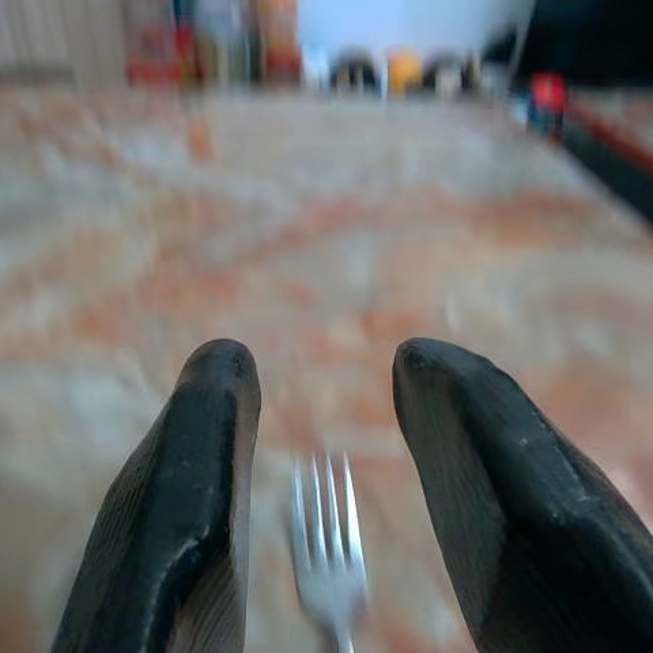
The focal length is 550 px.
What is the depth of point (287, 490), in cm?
20.1
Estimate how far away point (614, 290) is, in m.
0.324
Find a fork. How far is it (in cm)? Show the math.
Location: (329, 550)
Edges: (293, 560), (362, 550)
Size in pixels = sqrt((362 - 293)^2 + (560 - 550)^2) = 70 px
Physical size ≈ 2.3 cm
Distance from the camera = focal length * physical size / size in pixels = 550 * 2.3 / 70 = 18.1 cm
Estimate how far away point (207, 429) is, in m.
0.068
